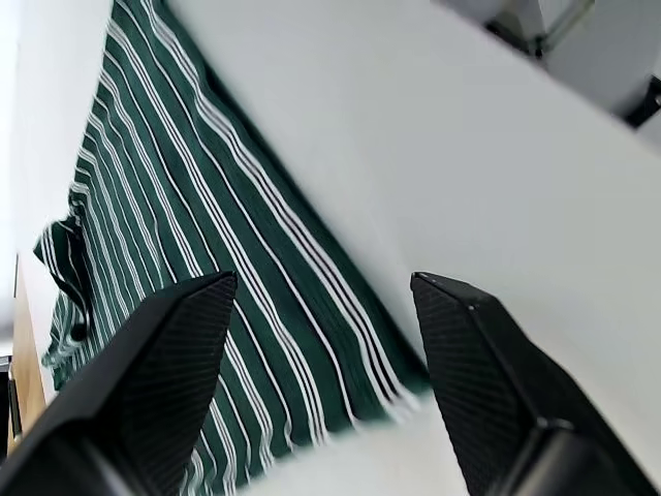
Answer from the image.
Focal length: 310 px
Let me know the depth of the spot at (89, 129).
0.318 m
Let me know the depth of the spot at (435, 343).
0.085 m
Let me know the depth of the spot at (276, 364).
0.154 m
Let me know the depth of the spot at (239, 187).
0.170 m
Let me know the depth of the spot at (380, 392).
0.116 m
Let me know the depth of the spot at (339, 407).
0.130 m
